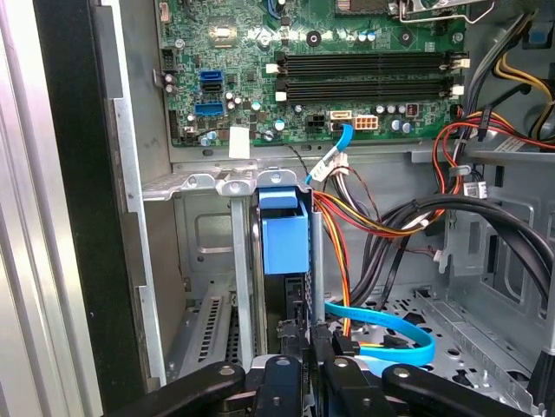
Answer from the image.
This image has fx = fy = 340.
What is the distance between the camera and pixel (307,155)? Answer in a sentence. Pixel (307,155) appears at a camera distance of 301 mm.
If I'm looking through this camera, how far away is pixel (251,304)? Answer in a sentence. Pixel (251,304) appears at a camera distance of 172 mm.
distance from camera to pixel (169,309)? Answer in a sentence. Pixel (169,309) sits 249 mm from the camera.
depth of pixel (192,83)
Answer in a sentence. Pixel (192,83) has a depth from the camera of 277 mm.
